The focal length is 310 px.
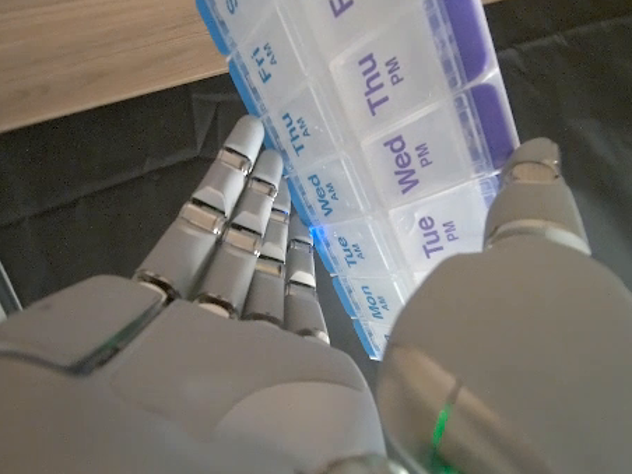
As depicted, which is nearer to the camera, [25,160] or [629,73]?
[25,160]

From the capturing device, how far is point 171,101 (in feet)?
1.521

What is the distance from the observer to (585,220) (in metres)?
0.575

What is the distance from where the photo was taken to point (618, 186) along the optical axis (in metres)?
0.578

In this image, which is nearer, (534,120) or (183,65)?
(183,65)

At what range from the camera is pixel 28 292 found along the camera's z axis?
470mm

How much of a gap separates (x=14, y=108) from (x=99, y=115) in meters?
0.099

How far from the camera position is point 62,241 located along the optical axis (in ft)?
1.528

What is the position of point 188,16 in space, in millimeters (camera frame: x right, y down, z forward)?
(-129, -204, 313)

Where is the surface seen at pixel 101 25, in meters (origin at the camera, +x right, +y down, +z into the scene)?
(-0.200, -0.181, 0.287)

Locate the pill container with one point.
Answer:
(390, 153)

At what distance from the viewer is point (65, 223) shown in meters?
0.463

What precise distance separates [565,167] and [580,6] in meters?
0.239

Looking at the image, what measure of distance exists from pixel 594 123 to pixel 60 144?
2.846ft

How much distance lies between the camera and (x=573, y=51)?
1.785ft

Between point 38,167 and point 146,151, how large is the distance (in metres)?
0.157

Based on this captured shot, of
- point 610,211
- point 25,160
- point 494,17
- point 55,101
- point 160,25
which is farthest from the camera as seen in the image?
point 610,211

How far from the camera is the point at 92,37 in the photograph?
0.295 metres
